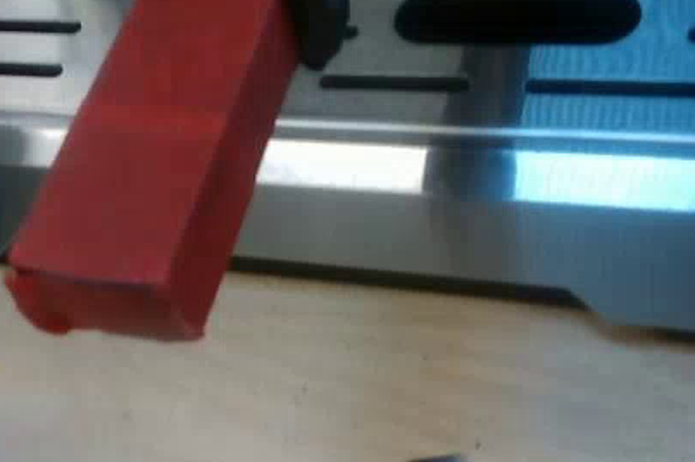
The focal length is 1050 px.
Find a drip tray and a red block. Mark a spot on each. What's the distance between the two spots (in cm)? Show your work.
Drip tray: at (526, 118), depth ≈ 23.6 cm
Red block: at (126, 237), depth ≈ 12.0 cm
Gap across the image ≈ 8.7 cm
Depth gap = 23.6 − 12.0 = 11.6 cm
Straight-line distance = √(gap across the image² + depth gap²) = √(8.7² + 11.6²) = 14.5 cm
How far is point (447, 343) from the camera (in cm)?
27.8
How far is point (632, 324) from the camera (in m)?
0.267
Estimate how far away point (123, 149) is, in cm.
12.7
